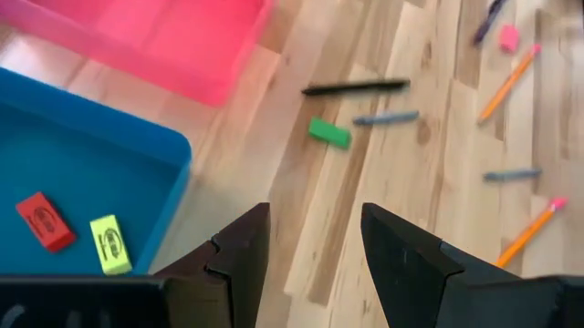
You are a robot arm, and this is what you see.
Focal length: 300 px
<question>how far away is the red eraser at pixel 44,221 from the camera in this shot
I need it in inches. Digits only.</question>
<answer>9.5</answer>
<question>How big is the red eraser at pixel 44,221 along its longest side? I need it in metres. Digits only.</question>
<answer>0.051</answer>
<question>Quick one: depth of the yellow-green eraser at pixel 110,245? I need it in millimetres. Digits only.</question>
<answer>248</answer>
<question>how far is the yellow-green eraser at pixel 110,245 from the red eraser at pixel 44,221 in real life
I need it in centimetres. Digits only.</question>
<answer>5.7</answer>
